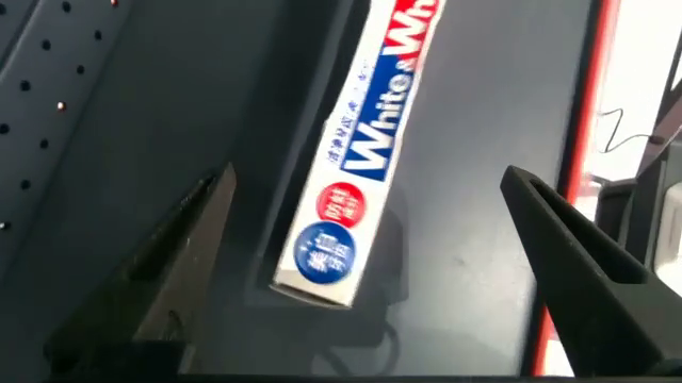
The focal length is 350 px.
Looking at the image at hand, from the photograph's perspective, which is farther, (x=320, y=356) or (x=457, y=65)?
(x=457, y=65)

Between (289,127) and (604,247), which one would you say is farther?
(289,127)

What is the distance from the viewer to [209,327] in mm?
185

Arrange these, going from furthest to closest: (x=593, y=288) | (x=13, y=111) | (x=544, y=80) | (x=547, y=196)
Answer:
(x=544, y=80)
(x=13, y=111)
(x=547, y=196)
(x=593, y=288)

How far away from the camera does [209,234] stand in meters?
0.105

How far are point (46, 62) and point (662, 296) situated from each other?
0.870ft

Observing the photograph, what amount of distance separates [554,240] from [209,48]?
0.215 meters

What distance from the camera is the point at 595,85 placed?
21.2 centimetres

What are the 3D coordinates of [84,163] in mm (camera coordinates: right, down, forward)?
(-152, -19, 203)

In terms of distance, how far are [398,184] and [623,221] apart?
0.393m

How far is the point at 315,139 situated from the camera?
0.682 feet

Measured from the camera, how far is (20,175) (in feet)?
0.607

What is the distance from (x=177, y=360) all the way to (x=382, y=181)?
113mm

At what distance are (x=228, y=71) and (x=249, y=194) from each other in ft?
0.261

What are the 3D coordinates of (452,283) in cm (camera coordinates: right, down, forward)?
(5.9, 4.7, 18.6)

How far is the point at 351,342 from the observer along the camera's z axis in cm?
18.0

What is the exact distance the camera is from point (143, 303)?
0.072 metres

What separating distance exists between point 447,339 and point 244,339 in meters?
0.106

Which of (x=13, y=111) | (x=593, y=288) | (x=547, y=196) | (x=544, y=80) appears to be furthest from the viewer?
(x=544, y=80)

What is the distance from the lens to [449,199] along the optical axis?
7.71 inches

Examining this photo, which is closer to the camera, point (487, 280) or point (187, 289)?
point (187, 289)

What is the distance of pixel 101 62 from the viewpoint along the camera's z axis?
0.696 feet

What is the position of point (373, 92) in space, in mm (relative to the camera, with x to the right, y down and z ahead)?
(15, -50, 169)
